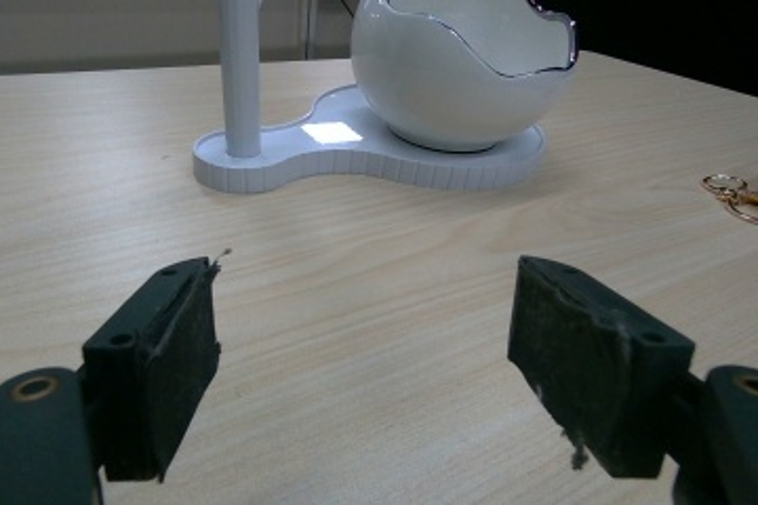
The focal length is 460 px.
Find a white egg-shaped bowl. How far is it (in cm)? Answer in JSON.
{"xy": [466, 62], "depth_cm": 22.9}
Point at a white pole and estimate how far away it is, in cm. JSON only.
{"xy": [243, 43], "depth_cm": 22.6}
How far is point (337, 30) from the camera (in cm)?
158.0
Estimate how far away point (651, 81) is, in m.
0.542
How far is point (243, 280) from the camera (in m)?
0.198
